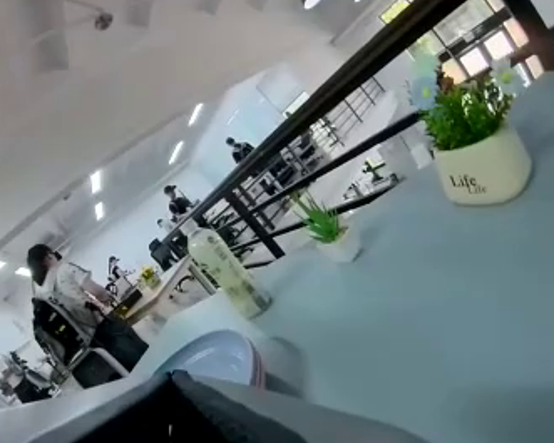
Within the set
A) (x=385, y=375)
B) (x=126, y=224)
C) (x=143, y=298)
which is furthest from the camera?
(x=126, y=224)

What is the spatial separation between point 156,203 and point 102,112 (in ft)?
9.837

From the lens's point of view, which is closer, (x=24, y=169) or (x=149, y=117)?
(x=24, y=169)

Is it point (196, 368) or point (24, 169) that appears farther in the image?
point (24, 169)

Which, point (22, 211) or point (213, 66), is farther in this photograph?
point (213, 66)

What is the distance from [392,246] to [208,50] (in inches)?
167.51

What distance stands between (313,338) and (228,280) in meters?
0.185

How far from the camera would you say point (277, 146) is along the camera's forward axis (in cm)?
105.8

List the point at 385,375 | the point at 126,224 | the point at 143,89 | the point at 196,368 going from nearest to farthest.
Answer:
the point at 385,375 → the point at 196,368 → the point at 143,89 → the point at 126,224

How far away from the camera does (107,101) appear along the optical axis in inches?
96.05

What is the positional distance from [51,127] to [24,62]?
80.1cm

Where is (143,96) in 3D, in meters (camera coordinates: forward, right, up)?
(2.741, -1.535, 1.645)

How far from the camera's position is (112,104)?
2473 millimetres

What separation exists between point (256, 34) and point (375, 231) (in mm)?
5087

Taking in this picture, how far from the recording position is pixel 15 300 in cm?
301.5

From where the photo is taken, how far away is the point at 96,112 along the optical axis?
2328 millimetres

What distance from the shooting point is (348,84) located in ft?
2.490

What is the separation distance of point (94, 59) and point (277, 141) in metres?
3.118

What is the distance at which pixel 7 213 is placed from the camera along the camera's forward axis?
1568mm

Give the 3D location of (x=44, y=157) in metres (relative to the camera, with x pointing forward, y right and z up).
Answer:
(1.889, -2.335, 0.782)

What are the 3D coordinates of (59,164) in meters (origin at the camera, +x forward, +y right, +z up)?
(1.990, -2.197, 0.697)

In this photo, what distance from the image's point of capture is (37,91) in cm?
190.0

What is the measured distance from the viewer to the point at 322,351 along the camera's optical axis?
29.7cm
